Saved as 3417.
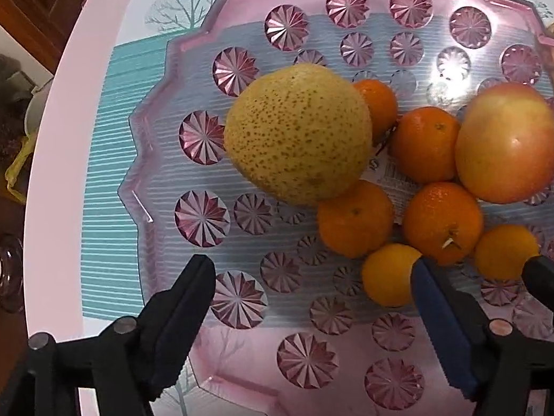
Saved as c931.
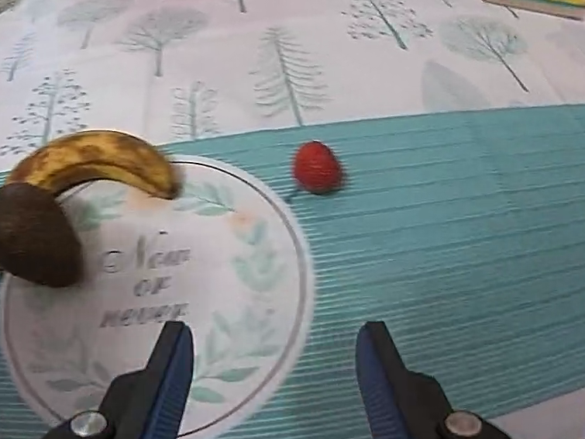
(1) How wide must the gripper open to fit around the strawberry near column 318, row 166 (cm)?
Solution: 3.0
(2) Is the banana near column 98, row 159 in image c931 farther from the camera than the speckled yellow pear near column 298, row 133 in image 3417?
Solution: yes
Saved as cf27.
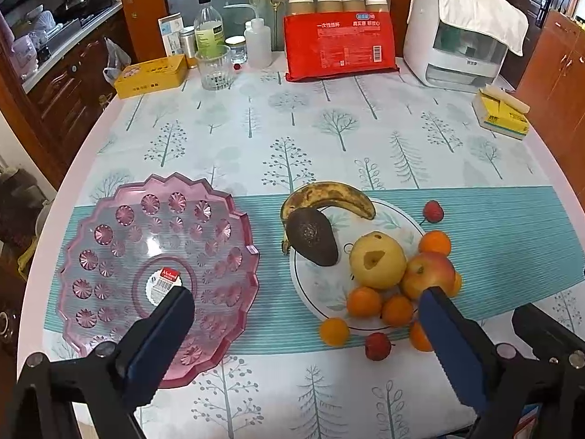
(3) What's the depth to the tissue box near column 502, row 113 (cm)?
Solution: 52.8
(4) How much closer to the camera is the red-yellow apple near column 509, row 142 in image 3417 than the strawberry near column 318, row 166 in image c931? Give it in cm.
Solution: 16.2
